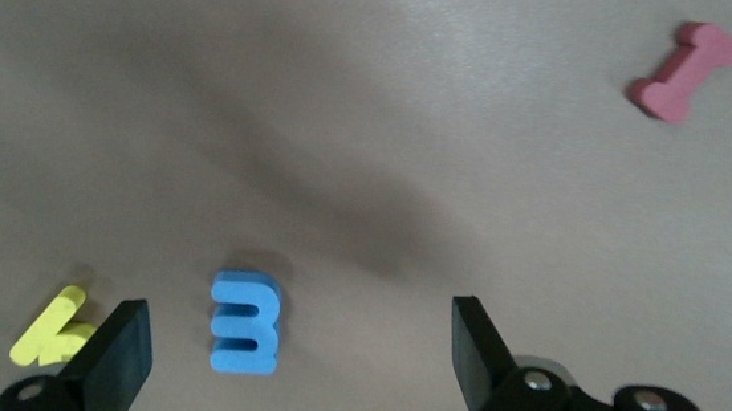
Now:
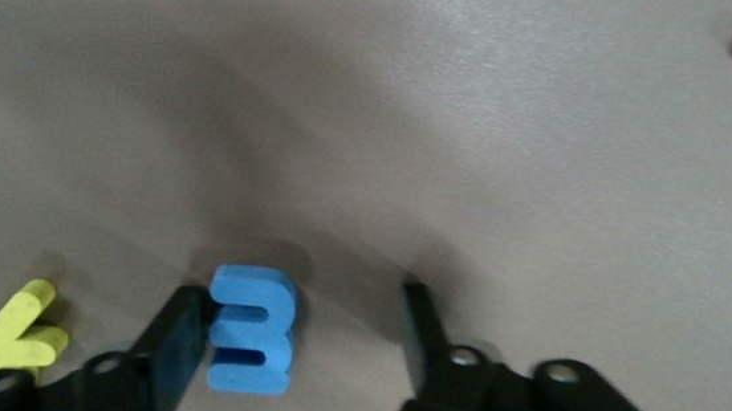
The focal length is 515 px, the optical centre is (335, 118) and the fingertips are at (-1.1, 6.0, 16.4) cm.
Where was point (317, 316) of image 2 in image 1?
[301, 309]
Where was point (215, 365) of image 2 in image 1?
[216, 351]
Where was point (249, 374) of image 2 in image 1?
[245, 358]
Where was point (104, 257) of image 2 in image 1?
[124, 266]
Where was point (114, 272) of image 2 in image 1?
[133, 278]
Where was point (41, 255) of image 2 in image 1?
[73, 265]
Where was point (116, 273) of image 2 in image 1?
[134, 279]
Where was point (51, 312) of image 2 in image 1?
[82, 311]
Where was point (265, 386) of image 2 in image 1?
[259, 367]
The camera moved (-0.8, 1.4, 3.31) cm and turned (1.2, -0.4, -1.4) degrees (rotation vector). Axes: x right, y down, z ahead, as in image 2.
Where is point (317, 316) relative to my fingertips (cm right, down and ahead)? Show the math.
Match in image 1: (301, 309)
Lens distortion: small, but the point shifts too little to triangulate reliably
Depth ≈ 14.9 cm
Right of the camera = (x - centre x) × depth / focal length = (317 - 335) × 14.9 / 515 = -0.5 cm
Down from the camera = (y - centre y) × depth / focal length = (316 - 118) × 14.9 / 515 = 5.7 cm
Offset = (right, down, depth) - fingertips = (-0.5, 5.7, 14.9) - (-1.1, 6.0, 16.4) = (0.6, -0.3, -1.5) cm
Between the fingers? yes
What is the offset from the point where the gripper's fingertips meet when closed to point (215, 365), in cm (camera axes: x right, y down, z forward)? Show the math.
Match in image 1: (216, 351)
Lens distortion: small
Without the rotation = (216, 351) rotated by (-1.2, 0.4, 1.4) degrees = (213, 361)
Parallax in y = 361 - 365 = -4 px, too small to triangulate
Depth ≈ 14.5 cm
Right of the camera = (x - centre x) × depth / focal length = (215 - 335) × 14.5 / 515 = -3.4 cm
Down from the camera = (y - centre y) × depth / focal length = (365 - 118) × 14.5 / 515 = 7.0 cm
Offset = (right, down, depth) - fingertips = (-3.4, 7.0, 14.5) - (-1.1, 6.0, 16.4) = (-2.3, 1.0, -1.9) cm
Between the fingers? maybe
